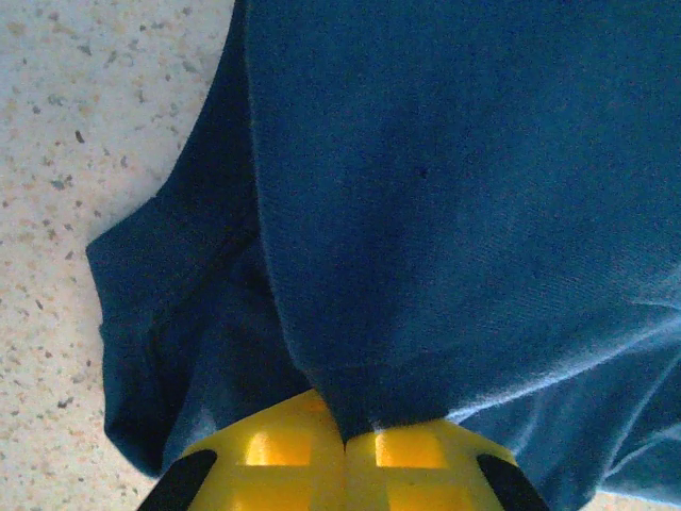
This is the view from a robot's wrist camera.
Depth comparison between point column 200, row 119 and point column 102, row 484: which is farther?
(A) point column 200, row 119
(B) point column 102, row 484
B
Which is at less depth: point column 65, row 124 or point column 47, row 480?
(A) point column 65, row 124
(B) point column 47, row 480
A
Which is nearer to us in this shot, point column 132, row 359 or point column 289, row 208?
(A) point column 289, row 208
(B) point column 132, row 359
A
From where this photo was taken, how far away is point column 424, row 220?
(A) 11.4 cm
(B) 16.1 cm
A
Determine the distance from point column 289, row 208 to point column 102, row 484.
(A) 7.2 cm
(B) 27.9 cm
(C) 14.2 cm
C
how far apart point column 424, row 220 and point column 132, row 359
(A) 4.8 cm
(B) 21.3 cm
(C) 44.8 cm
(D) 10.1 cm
D
